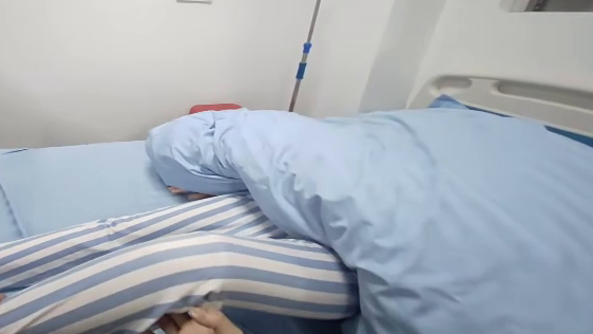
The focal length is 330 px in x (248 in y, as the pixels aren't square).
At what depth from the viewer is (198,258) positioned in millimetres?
406

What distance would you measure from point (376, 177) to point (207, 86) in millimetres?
1295

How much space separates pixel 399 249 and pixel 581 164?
0.410 metres

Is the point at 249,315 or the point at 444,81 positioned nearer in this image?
the point at 249,315

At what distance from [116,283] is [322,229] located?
32.7 centimetres

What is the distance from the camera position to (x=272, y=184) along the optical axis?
651 mm

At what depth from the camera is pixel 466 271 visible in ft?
1.696

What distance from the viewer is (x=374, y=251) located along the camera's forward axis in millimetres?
522

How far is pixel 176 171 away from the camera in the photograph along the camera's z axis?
84.0 cm

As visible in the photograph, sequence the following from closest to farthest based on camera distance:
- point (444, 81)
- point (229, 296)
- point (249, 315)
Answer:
1. point (229, 296)
2. point (249, 315)
3. point (444, 81)

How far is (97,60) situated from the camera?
1.278m

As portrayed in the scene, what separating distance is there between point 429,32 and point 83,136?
177.7 centimetres

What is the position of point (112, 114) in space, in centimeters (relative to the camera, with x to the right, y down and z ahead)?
(-90.0, -31.5, 148.4)

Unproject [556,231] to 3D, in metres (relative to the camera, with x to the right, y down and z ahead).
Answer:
(0.288, 0.084, 0.585)

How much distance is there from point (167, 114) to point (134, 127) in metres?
0.198

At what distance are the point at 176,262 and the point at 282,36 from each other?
152.1 cm

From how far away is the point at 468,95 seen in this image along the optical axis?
1.563 m

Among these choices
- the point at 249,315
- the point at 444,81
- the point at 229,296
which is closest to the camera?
the point at 229,296

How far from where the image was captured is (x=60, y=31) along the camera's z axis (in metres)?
1.094

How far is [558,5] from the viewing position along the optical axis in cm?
213.2

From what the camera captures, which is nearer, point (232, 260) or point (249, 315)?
point (232, 260)

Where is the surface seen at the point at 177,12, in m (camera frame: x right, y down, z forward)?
(-0.494, -0.926, 1.298)
